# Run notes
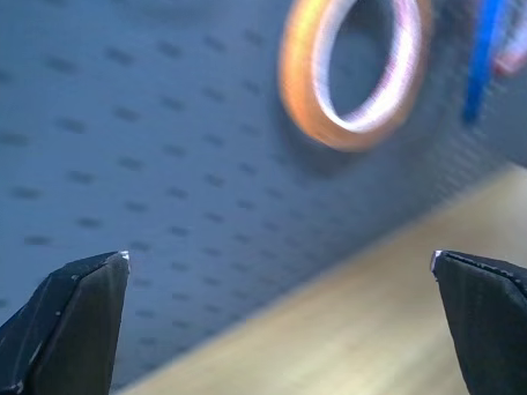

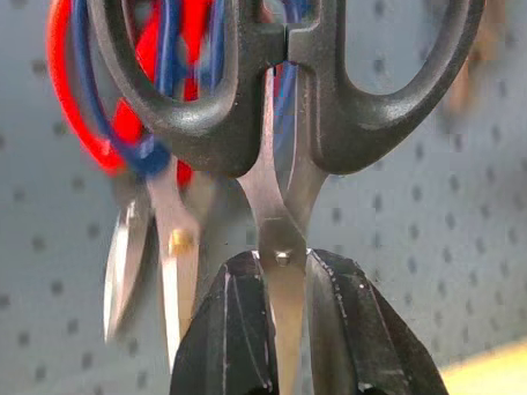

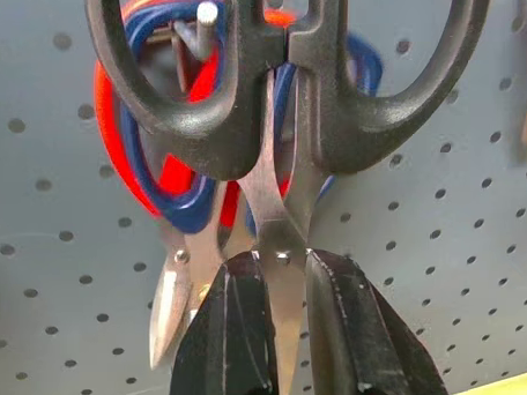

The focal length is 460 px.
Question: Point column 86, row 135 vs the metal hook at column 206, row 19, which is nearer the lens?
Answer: the metal hook at column 206, row 19

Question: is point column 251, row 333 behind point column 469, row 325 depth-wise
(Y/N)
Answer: N

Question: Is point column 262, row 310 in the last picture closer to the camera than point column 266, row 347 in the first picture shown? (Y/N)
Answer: Y

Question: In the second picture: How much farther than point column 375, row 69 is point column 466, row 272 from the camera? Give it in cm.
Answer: ~7.7 cm

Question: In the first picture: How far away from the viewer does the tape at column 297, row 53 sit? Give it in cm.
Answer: ~23.2 cm

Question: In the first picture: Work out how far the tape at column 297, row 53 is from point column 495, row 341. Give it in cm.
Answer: ~18.1 cm

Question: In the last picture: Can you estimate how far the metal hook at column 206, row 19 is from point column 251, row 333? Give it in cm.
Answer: ~9.8 cm

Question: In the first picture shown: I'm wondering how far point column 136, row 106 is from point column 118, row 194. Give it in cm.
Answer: ~4.4 cm

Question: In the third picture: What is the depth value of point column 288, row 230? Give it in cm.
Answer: ~10.8 cm

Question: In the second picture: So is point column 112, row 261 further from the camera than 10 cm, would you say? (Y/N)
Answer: Y

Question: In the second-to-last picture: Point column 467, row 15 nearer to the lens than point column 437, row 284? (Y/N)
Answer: Y

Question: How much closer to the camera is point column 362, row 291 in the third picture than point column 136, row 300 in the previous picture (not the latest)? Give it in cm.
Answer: 14.1 cm

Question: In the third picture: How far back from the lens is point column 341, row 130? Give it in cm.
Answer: ~8.6 cm

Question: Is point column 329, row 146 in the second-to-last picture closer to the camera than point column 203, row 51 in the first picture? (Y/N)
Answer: Y

